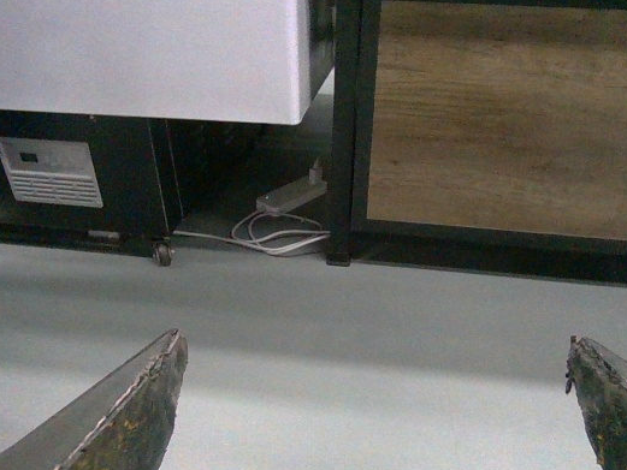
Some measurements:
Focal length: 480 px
The depth of the point at (160, 221) exceeds that of the point at (472, 35) by 27.7 cm.
From where the picture was taken, the point at (407, 63) is about 83.8 cm away.
From the viewpoint of this photo, the point at (51, 458) is 6.5 cm away.
Looking at the point at (455, 200) and the point at (548, 91), the camera sits closer to the point at (548, 91).
In this image, the depth of the point at (521, 54) is roughly 80.6 cm.
